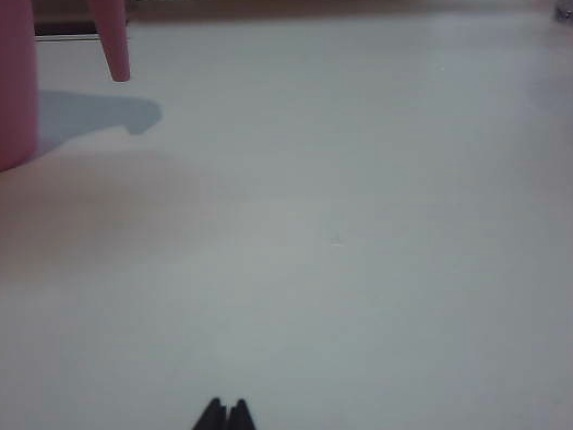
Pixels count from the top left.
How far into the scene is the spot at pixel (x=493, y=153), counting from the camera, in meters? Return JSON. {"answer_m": 0.390}
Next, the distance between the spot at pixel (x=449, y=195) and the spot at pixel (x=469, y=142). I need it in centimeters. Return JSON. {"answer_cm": 8.1}
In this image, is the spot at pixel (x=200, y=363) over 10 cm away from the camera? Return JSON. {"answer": true}
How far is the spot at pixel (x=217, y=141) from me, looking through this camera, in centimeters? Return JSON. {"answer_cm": 40.6}
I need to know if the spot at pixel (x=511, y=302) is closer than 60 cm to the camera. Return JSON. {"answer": true}
